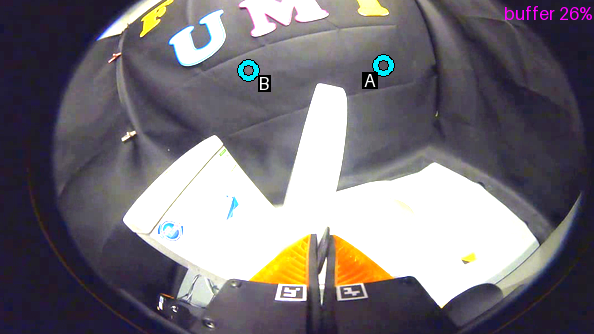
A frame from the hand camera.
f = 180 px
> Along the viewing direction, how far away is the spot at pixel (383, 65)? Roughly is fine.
0.63 m
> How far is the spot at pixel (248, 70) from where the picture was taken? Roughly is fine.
0.66 m
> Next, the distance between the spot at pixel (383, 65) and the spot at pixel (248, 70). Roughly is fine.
0.59 m
